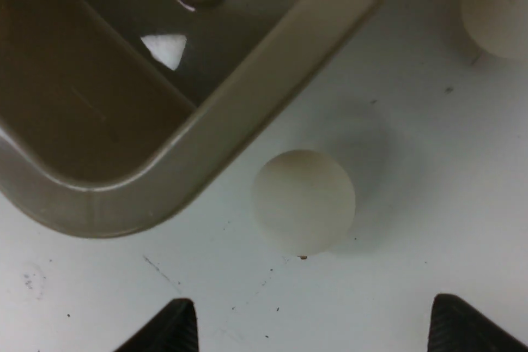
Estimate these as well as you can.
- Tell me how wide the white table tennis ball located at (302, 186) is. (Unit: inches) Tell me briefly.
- That'd be about 1.4 inches.
